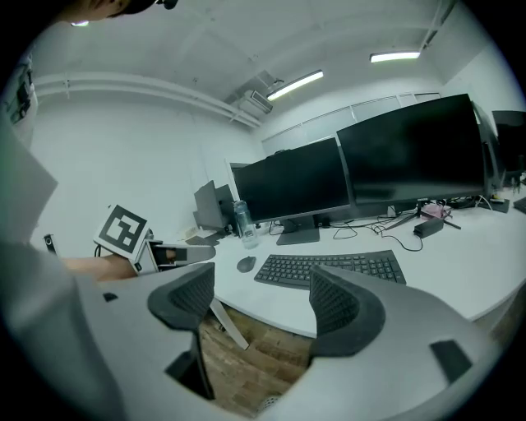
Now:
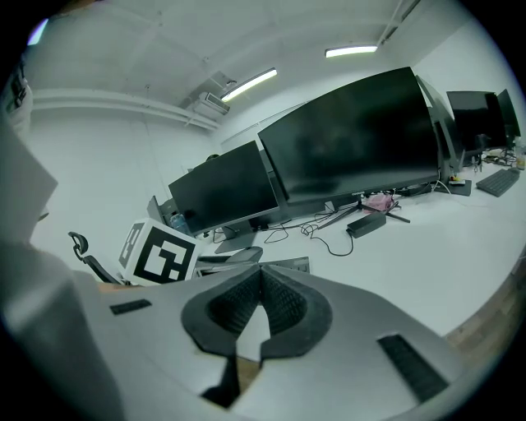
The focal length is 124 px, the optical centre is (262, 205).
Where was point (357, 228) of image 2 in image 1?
[423, 229]
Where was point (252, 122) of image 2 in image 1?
[295, 122]
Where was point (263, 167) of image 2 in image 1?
[341, 166]
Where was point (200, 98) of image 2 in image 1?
[246, 95]
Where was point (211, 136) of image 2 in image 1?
[253, 134]
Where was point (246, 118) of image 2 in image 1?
[289, 119]
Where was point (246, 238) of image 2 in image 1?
[310, 233]
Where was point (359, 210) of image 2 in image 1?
[417, 216]
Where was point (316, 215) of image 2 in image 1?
[378, 217]
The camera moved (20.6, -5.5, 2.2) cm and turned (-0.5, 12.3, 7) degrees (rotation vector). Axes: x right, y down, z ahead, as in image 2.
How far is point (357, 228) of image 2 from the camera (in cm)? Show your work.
In image 1: (423, 229)
Lens distortion: too large to triangulate
Estimated depth ≈ 32.5 cm
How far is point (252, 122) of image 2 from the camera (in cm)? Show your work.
In image 1: (295, 122)
Lens distortion: too large to triangulate
Estimated depth ≈ 273.1 cm
